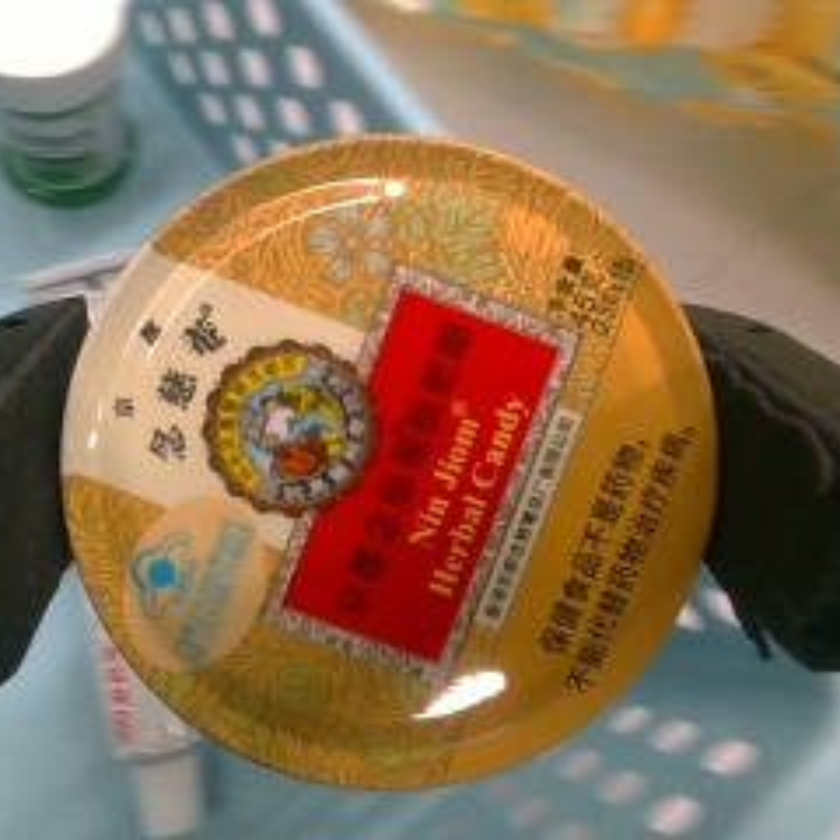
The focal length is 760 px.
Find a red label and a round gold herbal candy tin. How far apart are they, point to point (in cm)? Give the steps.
Red label: at (460, 379), depth ≈ 7.4 cm
Round gold herbal candy tin: at (390, 411), depth ≈ 7.3 cm
Gap in the image plane ≈ 0.7 cm
Depth gap = 7.4 − 7.3 = 0.1 cm
Distance = √(gap in the image plane² + depth gap²) = √(0.7² + 0.1²) = 0.7 cm
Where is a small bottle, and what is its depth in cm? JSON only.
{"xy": [36, 47], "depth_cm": 16.3}
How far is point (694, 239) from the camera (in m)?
0.239
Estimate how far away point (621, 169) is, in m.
0.241
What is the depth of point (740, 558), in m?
0.078
